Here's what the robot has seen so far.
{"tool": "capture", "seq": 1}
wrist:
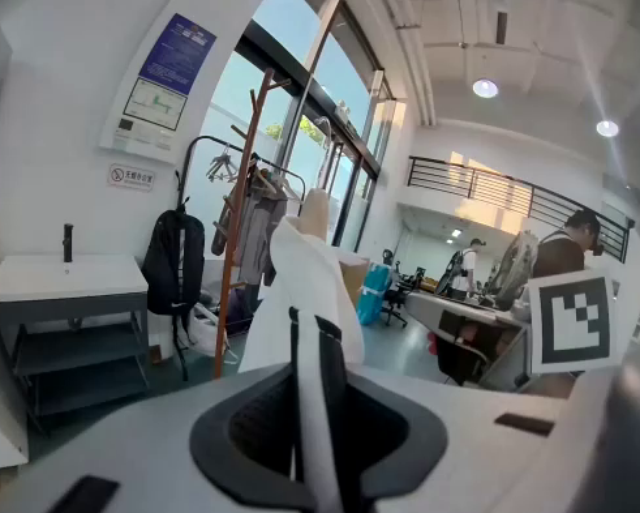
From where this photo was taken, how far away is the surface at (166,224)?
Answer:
approx. 0.85 m
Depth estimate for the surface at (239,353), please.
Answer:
approx. 1.47 m
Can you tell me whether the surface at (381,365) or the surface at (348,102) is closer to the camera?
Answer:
the surface at (381,365)
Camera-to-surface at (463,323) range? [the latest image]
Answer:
approx. 0.14 m
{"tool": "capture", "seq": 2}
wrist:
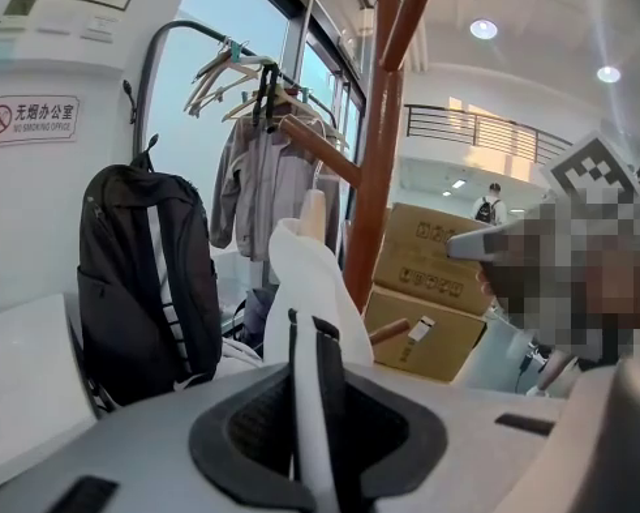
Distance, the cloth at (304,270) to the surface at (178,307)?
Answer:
approx. 0.39 m
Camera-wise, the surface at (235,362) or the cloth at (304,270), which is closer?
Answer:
the cloth at (304,270)
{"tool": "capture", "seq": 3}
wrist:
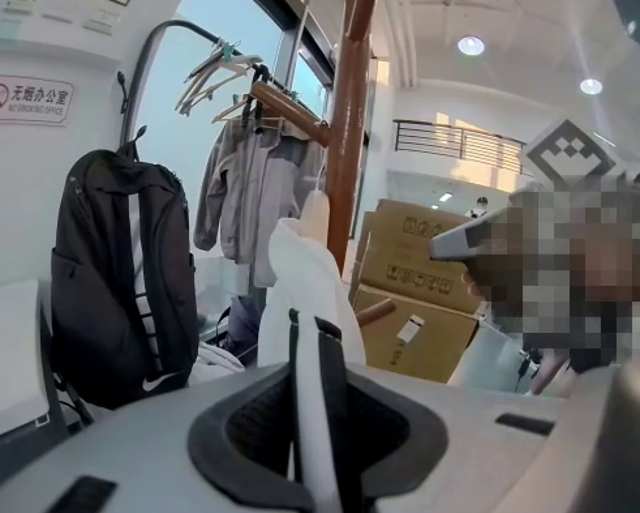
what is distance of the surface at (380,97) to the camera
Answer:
approx. 3.23 m
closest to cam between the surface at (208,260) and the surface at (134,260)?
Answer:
the surface at (134,260)
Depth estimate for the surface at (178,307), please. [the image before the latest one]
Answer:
approx. 0.36 m
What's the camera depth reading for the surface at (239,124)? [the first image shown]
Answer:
approx. 1.43 m
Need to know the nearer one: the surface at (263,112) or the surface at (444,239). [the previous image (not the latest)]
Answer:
the surface at (444,239)
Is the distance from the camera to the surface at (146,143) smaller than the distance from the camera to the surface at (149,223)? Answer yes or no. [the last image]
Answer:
no
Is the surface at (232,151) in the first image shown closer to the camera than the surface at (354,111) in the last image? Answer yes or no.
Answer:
no
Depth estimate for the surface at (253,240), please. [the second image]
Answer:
approx. 0.87 m
